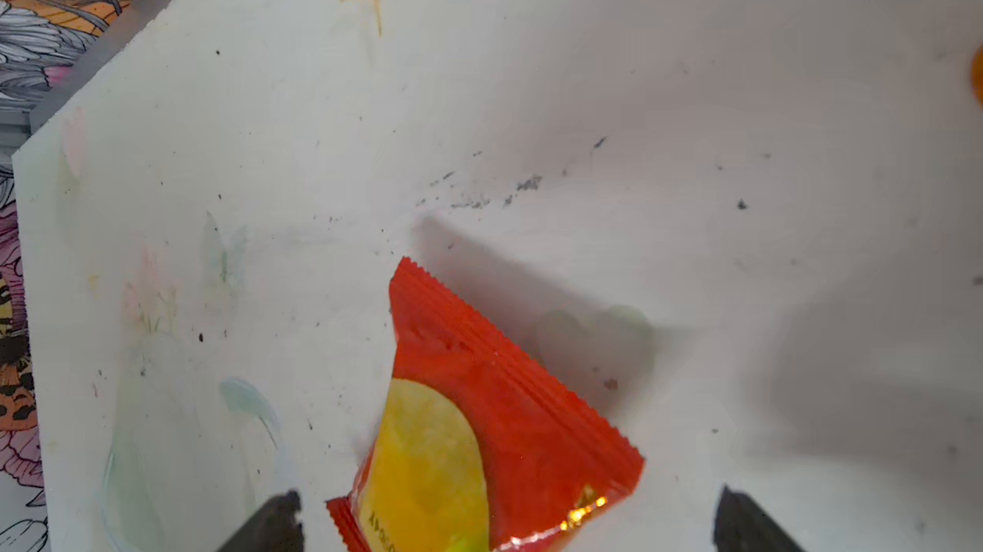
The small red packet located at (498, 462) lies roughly 0.030 m from the fingertips.
